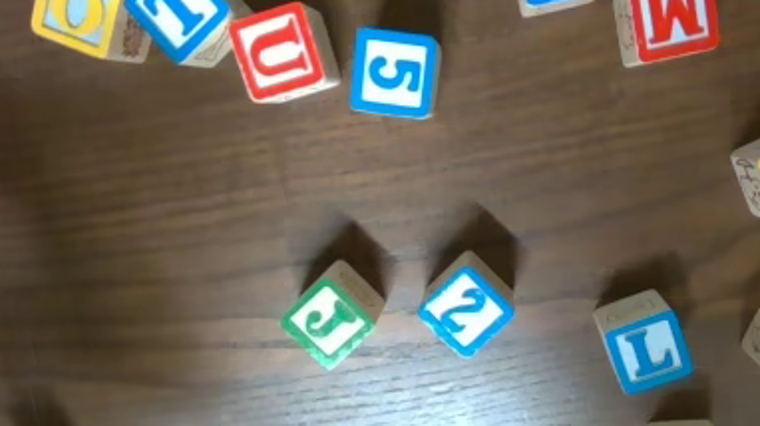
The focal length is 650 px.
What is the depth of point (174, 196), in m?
0.29
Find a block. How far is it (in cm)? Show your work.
Location: (637, 323)
Endpoints: (628, 297), (659, 385)
Span in the image = √((659 − 628)² + (385 − 297)²) = 93 px
Real span ≈ 4.0 cm
Distance from the camera = focal length × real span / span in the image = 650 × 4.0 / 93 = 28.0 cm
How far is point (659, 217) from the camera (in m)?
0.28
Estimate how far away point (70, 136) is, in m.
0.28
